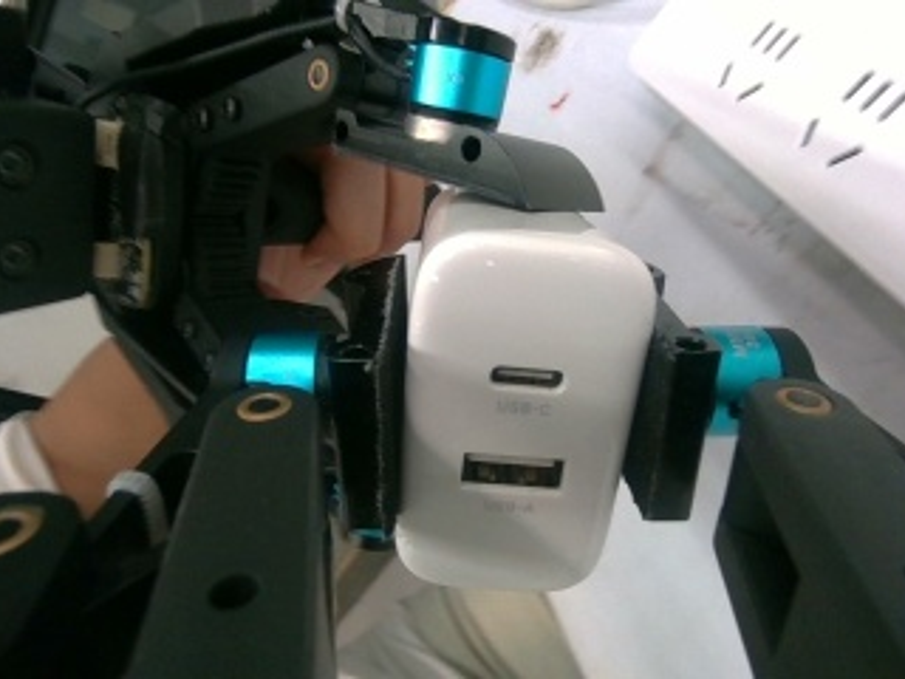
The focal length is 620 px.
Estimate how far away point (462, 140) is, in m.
0.088
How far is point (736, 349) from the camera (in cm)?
8.9
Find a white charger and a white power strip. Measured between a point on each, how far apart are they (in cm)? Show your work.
White charger: pixel (535, 295), depth: about 8.3 cm
White power strip: pixel (872, 100), depth: about 14.9 cm
Gap across the image: about 10.6 cm
Depth gap = 14.9 - 8.3 = 6.6 cm
Distance = sqrt(gap across the image^2 + depth gap^2) = sqrt(10.6^2 + 6.6^2) = 12.5 cm
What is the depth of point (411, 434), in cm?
9.0
